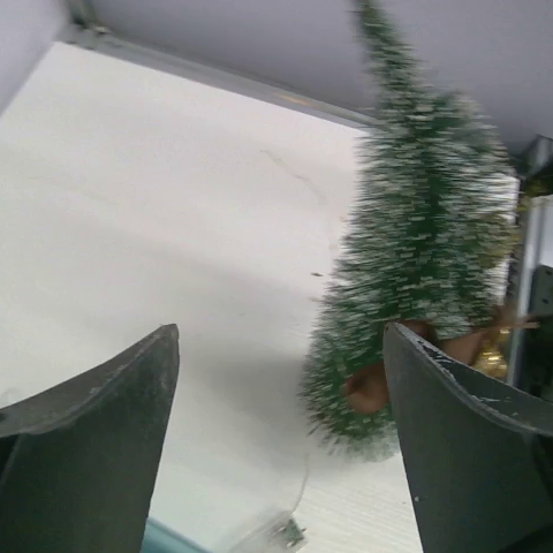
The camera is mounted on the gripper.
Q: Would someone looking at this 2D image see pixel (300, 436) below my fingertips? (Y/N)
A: Y
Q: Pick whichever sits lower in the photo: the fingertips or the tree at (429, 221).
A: the fingertips
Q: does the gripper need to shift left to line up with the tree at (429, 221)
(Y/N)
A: N
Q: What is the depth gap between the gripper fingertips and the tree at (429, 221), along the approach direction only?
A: about 8.0 centimetres
